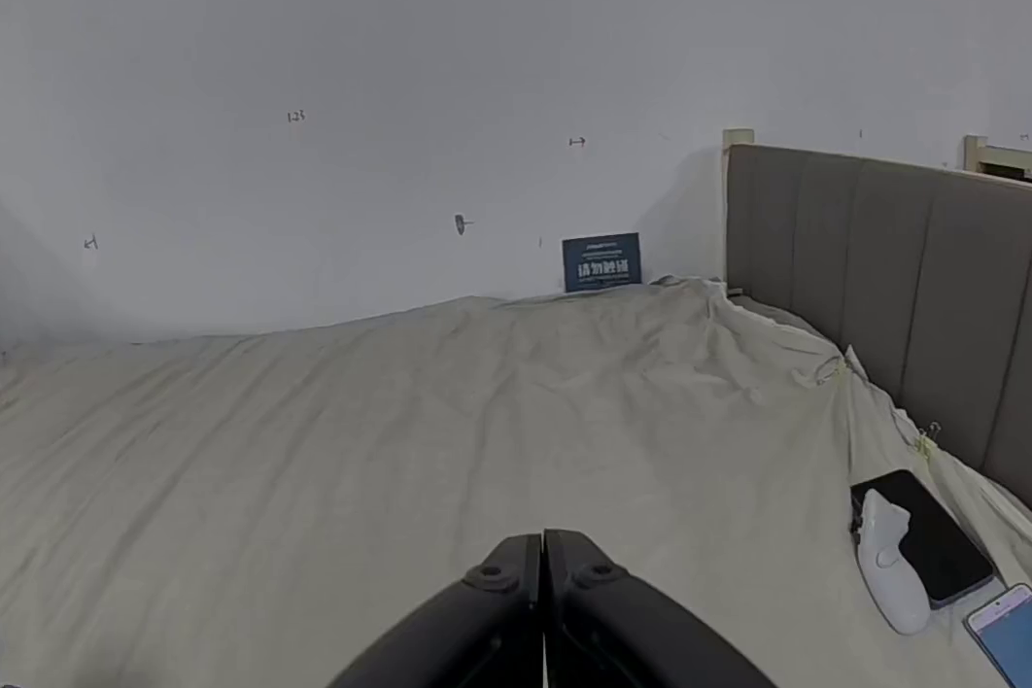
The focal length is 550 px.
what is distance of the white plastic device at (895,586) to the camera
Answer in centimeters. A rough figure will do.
35 cm
